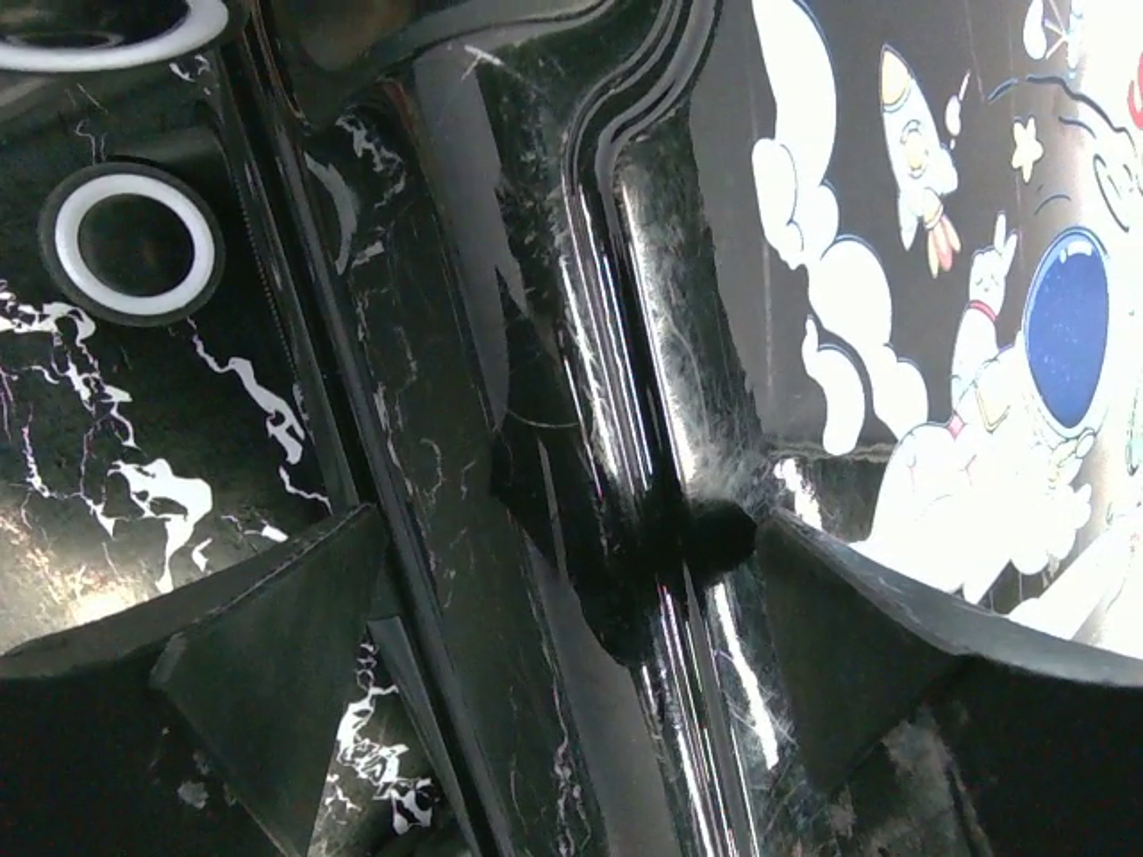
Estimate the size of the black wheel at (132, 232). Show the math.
Real size ≈ 6.1 cm
Endpoints: (132, 163), (132, 325)
Size in the image = 325 − 163 = 162 px
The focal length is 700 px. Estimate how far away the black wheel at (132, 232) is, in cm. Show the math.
Distance from the camera = focal length × real size / size in the image = 700 × 6.1 / 162 = 26.4 cm
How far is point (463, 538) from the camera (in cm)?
14.7
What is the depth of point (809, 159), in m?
0.15
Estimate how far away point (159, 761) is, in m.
0.07
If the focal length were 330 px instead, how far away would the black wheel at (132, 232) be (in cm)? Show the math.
Distance from the camera = focal length × real size / size in the image = 330 × 6.1 / 162 = 12.4 cm
